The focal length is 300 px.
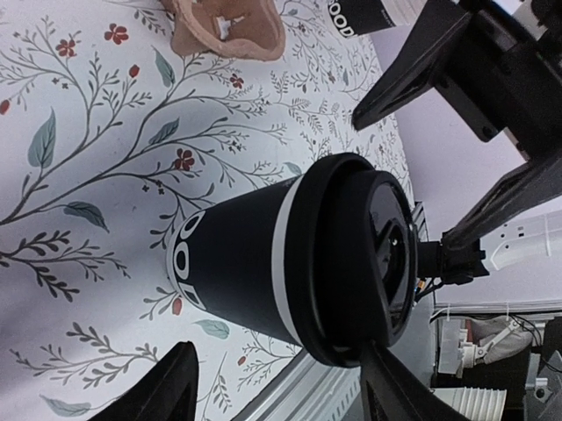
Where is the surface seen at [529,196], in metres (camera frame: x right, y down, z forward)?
(0.105, -0.004, 0.095)

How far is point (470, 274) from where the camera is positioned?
37.6 cm

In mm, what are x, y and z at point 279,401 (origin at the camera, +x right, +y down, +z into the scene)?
(1, 168, 220)

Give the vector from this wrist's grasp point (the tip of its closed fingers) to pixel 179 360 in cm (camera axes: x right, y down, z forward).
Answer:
(-3.1, -0.4, -1.2)

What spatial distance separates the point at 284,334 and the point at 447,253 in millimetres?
411

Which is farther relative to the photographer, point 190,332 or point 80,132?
point 190,332

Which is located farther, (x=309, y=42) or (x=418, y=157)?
(x=418, y=157)

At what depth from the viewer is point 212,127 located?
203 mm

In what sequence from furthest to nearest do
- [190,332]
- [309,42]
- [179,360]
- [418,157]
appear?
[418,157], [309,42], [190,332], [179,360]

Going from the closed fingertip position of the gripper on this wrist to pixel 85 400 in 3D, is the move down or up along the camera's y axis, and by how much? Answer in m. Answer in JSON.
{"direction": "down", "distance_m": 0.050}

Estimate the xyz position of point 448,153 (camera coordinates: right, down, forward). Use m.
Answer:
(0.370, -0.116, 0.576)

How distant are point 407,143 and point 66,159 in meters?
0.647

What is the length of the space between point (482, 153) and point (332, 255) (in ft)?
2.038

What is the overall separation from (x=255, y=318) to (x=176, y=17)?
8.01 inches

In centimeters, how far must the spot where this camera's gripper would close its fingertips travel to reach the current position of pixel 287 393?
17.7

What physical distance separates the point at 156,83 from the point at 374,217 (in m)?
0.156

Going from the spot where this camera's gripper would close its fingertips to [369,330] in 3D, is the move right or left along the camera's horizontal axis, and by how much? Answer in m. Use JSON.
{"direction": "right", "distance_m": 0.029}

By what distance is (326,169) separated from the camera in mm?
101

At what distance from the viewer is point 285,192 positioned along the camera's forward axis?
0.348 ft

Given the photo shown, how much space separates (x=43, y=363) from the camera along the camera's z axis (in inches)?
3.95

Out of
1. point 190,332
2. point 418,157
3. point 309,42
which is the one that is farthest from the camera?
point 418,157

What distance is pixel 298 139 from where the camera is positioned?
0.283 meters

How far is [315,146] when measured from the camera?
30.6 centimetres

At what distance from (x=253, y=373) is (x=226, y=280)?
0.133 meters

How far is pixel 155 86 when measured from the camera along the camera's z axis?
0.557 feet

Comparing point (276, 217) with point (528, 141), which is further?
point (528, 141)

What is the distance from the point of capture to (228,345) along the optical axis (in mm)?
191
